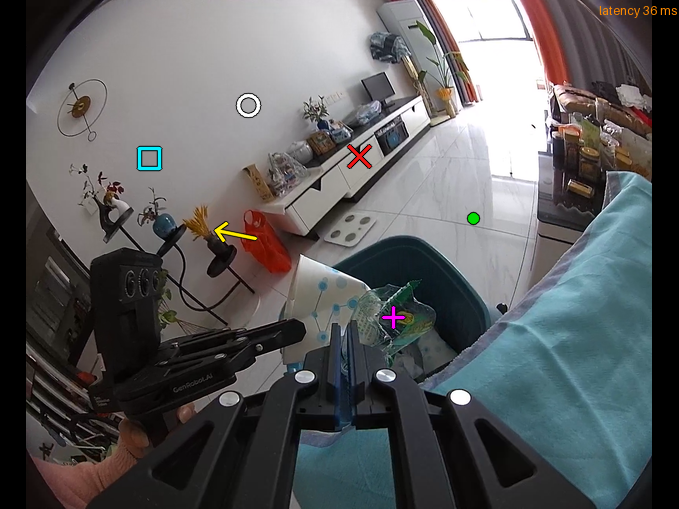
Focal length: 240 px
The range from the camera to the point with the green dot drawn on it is 44.5 inches.
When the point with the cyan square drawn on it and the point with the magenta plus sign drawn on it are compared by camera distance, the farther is the point with the cyan square drawn on it.
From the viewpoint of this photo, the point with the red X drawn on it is 64.3 inches away.
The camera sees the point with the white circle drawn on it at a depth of 51.8 inches.
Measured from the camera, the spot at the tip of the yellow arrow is 57.1 inches away.
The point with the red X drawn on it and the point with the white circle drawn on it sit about 35.8 inches from each other.
